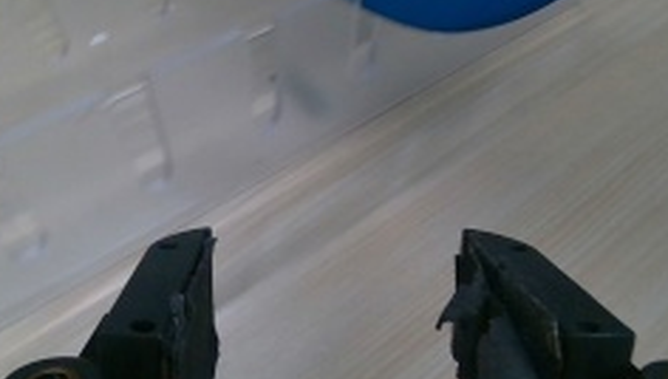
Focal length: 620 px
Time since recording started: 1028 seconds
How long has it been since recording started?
1028 seconds

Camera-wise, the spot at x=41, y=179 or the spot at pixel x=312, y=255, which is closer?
spot at x=41, y=179

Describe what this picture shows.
A black two-fingered gripper is over a pale wood-grain surface, with a clear plastic-looking object at the upper left and part of a blue object at the top edge.

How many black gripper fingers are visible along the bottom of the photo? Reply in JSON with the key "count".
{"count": 2}

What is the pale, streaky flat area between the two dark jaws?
It is a light surface with a wood-grain look.

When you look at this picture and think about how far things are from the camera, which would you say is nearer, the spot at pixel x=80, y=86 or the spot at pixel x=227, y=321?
spot at pixel x=227, y=321

